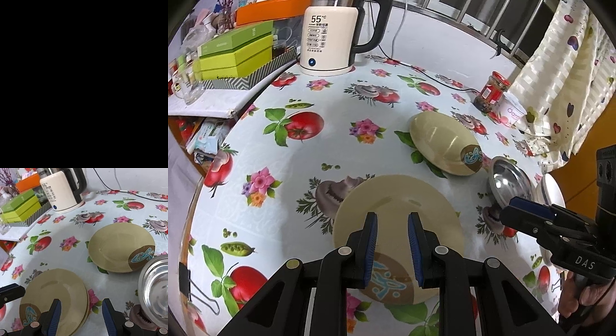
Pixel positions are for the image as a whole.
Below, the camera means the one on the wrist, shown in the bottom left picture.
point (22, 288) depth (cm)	16.4
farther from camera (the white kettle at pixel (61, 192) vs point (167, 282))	white kettle at pixel (61, 192)
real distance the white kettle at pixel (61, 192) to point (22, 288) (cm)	38.3
